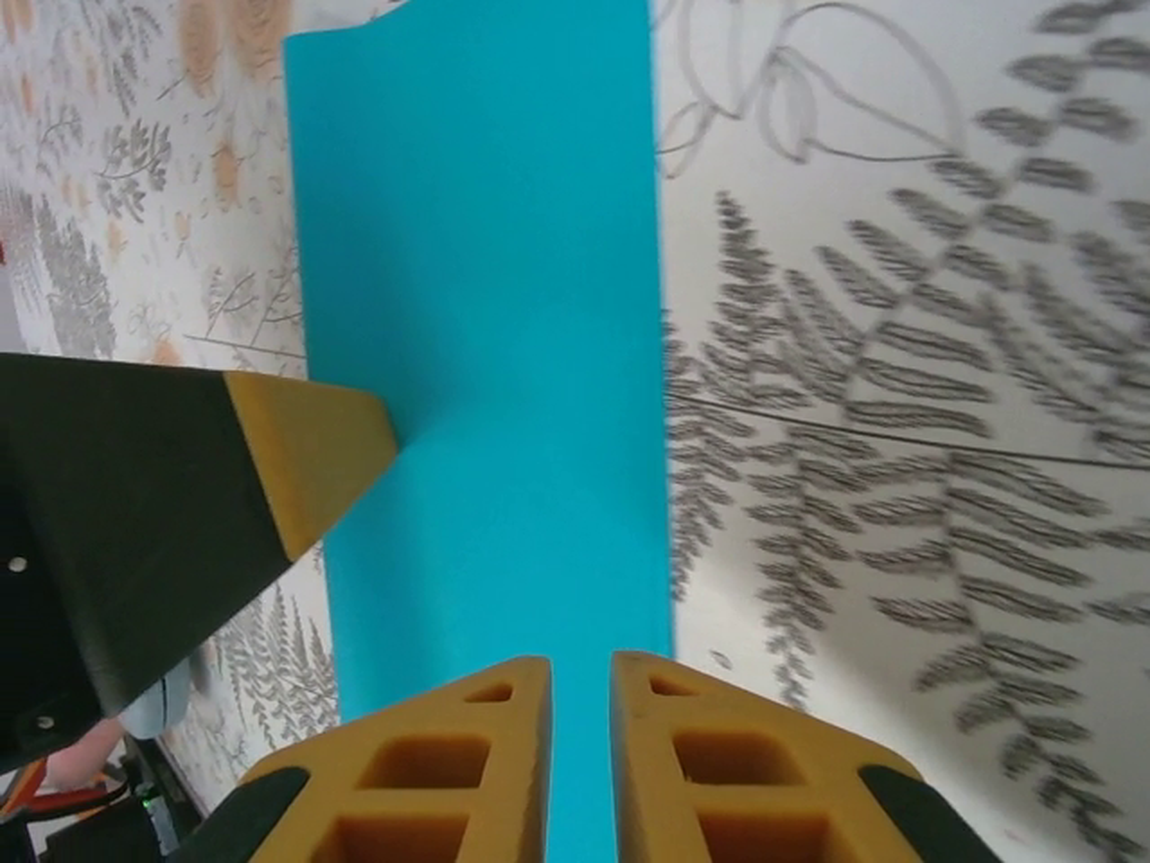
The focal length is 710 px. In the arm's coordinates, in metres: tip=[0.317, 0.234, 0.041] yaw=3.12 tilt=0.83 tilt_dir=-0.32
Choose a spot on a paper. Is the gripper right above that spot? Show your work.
Paper: at (487, 324)
Going straight down, the gripper lands at: (701, 620)
Offset right in the image ≈ -0.050 m
Offset up in the image ≈ 0.043 m
Image right, in the arm's axes = (cos(yaw), sin(yaw)) = (cos(3.12), sin(3.12)) = (-1.000, 0.022)
Image up, in the arm's axes = (-sin(yaw), cos(yaw)) = (-0.022, -1.000)
Move = offset right × image right + offset up × image up = -0.050 × (-1.000, 0.022) + 0.043 × (-0.022, -1.000) = (0.049, -0.044) m
Target = tip + move = (0.317, 0.234) + (0.049, -0.044) = (0.366, 0.190) m
Distance to move = √(0.049² + (-0.044)²) = 0.066 m
Lined up (within 0.02 m)? 0.066 ≥ 0.02, so no
